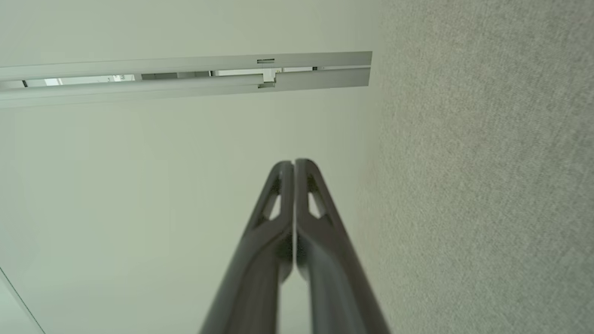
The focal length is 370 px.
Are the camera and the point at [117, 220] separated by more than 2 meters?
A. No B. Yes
A
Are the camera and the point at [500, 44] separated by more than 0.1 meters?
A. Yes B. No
A
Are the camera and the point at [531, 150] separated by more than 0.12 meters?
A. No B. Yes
B
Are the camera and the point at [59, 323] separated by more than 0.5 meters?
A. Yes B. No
A
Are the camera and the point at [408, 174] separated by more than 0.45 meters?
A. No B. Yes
A
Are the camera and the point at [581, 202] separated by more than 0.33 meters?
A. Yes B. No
B
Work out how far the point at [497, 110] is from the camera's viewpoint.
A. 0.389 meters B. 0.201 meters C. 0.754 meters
B
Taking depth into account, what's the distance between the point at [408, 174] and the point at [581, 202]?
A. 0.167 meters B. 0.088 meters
A
